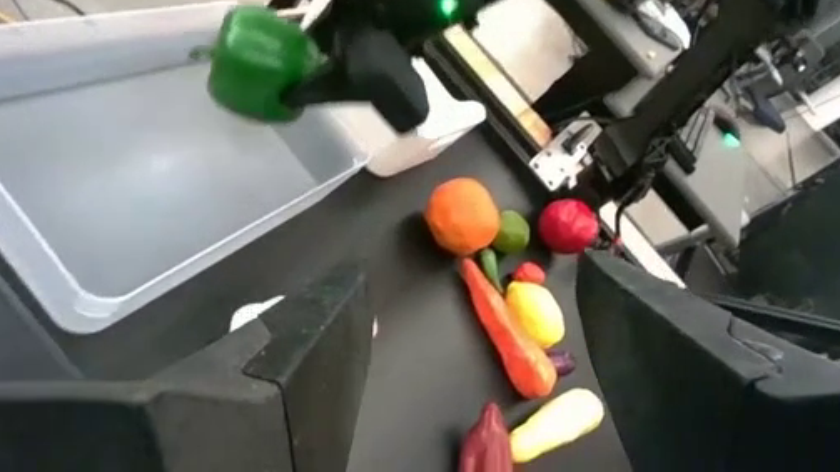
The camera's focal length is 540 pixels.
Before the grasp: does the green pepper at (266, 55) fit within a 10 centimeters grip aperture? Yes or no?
yes
